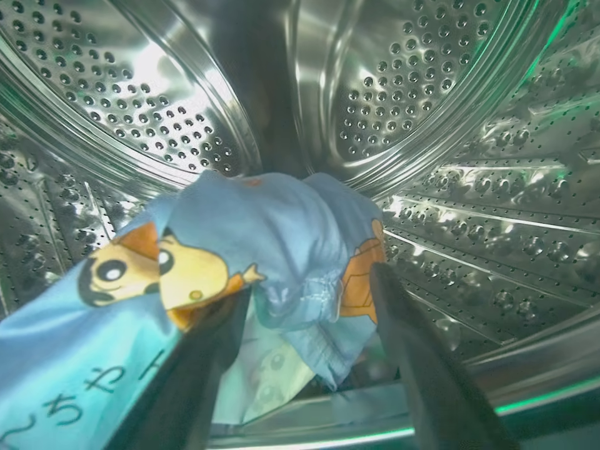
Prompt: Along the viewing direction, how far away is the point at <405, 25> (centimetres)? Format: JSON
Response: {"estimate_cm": 24.1}

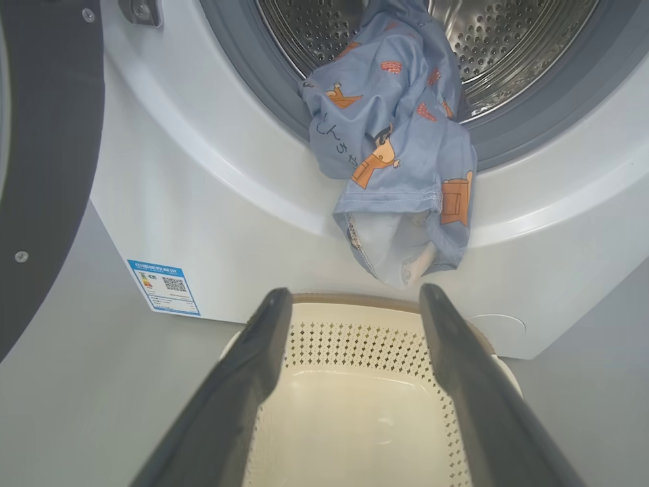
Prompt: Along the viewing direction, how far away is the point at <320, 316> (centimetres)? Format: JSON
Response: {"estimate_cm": 41.0}

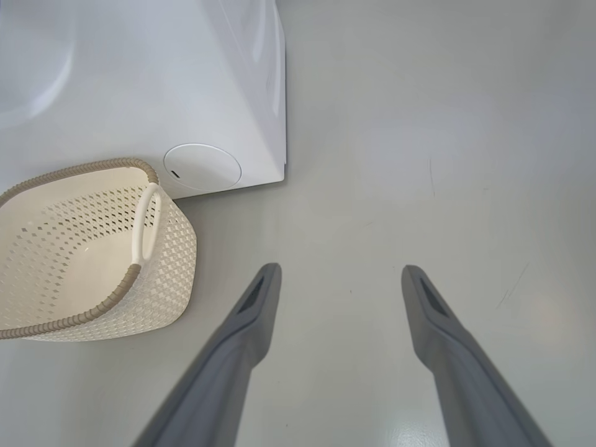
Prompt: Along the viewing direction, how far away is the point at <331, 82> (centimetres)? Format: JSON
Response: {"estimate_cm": 60.8}

